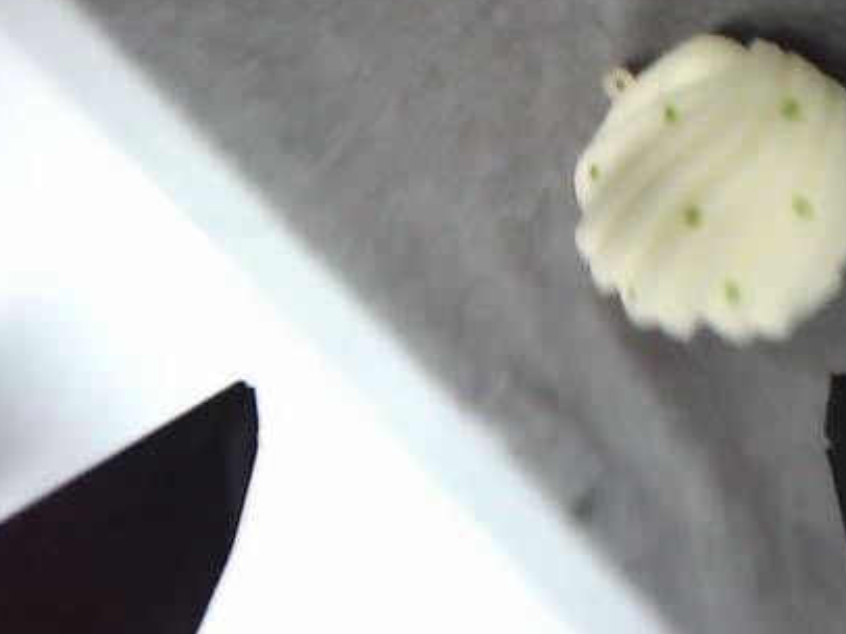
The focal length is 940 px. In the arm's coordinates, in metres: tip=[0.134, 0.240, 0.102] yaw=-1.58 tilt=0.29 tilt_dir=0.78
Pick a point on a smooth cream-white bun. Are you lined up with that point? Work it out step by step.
Smooth cream-white bun: at (726, 176)
Where the gripper would land: (606, 298)
Gap right in the image ~ 0.021 m
Gap up in the image ~ 0.024 m
Image right, in the arm's axes = (cos(yaw), sin(yaw)) = (cos(-1.58), sin(-1.58)) = (-0.009, -1.000)
Image up, in the arm's axes = (-sin(yaw), cos(yaw)) = (1.000, -0.009)
Move = gap right * image right + gap up * image up = 0.021 * (-0.009, -1.000) + 0.024 * (1.000, -0.009) = (0.024, -0.021) m
New position = tip + move = (0.134, 0.240) + (0.024, -0.021) = (0.158, 0.219) m
Distance to move = sqrt(0.024**2 + (-0.021)**2) = 0.032 m
Lined up (within 0.02 m)? 0.032 >= 0.02, so no
